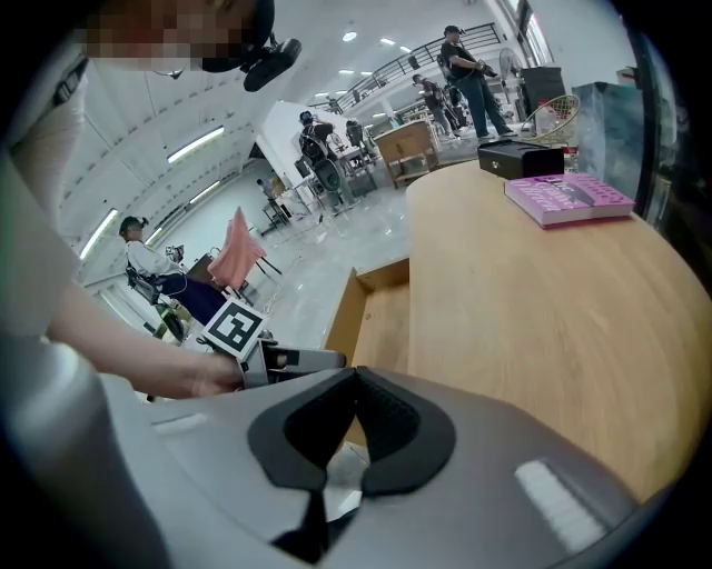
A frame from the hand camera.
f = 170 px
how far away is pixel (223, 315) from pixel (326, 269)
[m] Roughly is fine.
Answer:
approximately 1.27 m
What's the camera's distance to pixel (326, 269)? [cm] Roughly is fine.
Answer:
approximately 143 cm
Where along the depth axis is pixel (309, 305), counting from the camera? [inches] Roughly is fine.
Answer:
approximately 46 in
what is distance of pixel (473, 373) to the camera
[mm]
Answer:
approximately 122 mm
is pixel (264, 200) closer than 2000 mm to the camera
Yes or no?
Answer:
no
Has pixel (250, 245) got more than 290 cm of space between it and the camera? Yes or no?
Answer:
no
